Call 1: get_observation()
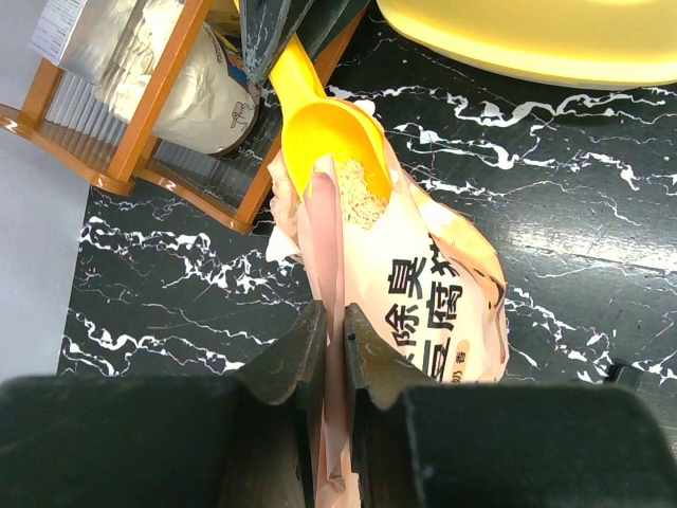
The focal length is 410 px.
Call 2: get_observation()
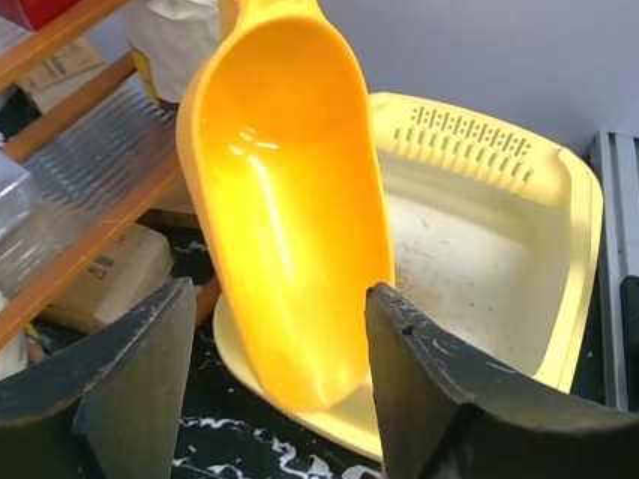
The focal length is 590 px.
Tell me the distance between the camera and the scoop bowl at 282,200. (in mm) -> About 188 millimeters.
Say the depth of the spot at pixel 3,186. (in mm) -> About 412 millimeters.
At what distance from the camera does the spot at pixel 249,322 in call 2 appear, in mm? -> About 173 millimeters.
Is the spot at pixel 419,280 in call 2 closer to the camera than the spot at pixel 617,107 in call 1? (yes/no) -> No.
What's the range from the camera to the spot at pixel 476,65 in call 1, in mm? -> About 330 millimeters.
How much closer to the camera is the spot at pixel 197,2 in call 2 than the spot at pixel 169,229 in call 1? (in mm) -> 103 millimeters.
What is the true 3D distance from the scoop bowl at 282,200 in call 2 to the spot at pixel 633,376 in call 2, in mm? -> About 481 millimeters.
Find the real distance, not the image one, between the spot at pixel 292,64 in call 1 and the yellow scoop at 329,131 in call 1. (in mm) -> About 43 millimeters.
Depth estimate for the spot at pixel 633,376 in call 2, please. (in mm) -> About 544 millimeters.
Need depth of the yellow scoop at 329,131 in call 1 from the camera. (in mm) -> About 238 millimeters.
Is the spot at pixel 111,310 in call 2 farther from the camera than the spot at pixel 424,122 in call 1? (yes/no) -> Yes.
